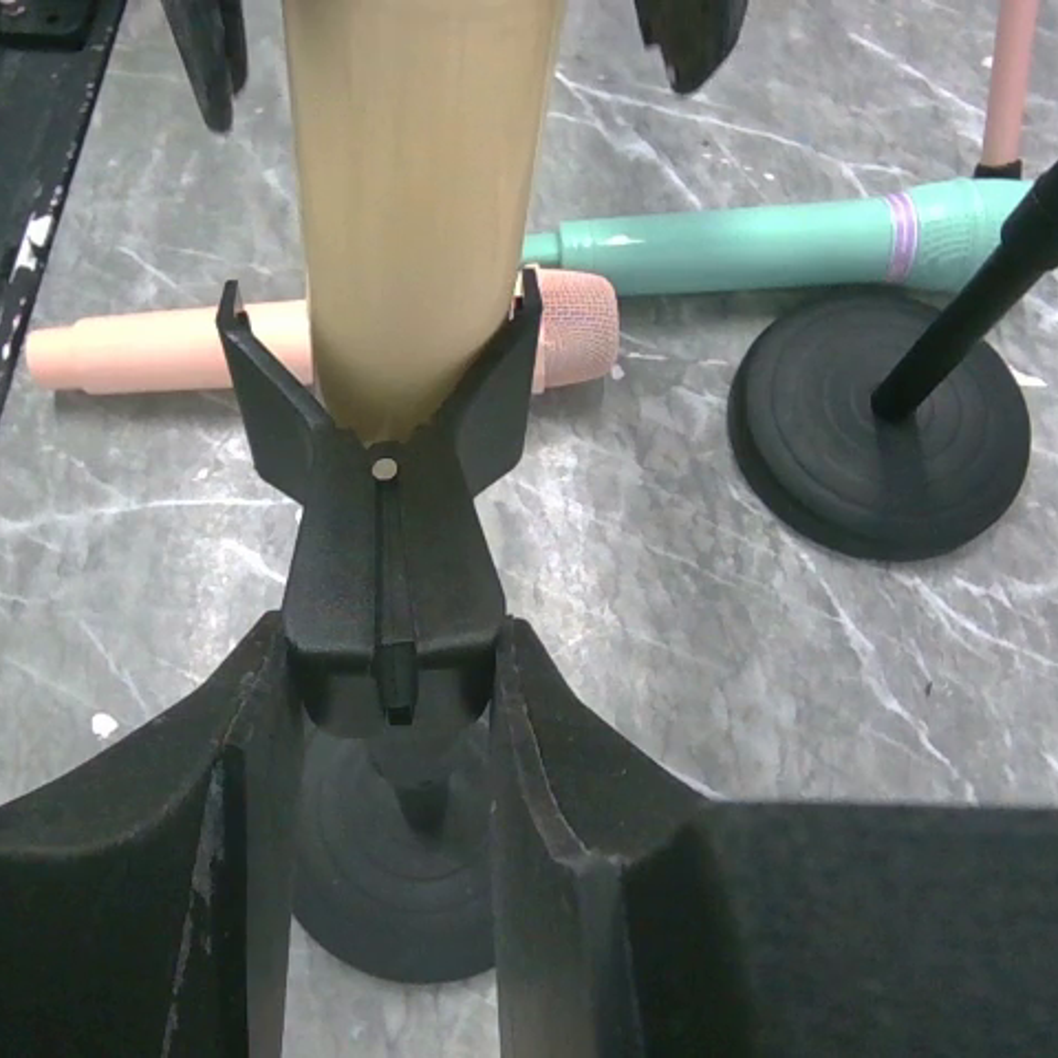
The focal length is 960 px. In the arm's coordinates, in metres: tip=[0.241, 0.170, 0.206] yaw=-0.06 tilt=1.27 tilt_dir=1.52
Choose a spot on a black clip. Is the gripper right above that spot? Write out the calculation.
Black clip: pixel (384, 508)
Where the gripper would land: (399, 644)
Error right in the picture ≈ -0.002 m
Error up in the picture ≈ 0.014 m
Picture right, in the arm's axes = (cos(yaw), sin(yaw)) = (cos(-0.06), sin(-0.06)) = (0.998, -0.060)
Picture up, in the arm's axes = (-sin(yaw), cos(yaw)) = (0.060, 0.998)
Move = error right × picture right + error up × picture up = -0.002 × (0.998, -0.060) + 0.014 × (0.060, 0.998) = (-0.001, 0.014) m
Target = tip + move = (0.241, 0.170) + (-0.001, 0.014) = (0.240, 0.184) m
Length of the move = √((-0.001)² + 0.014²) = 0.014 m
Lined up (within 0.02 m)? 0.014 < 0.02, so yes
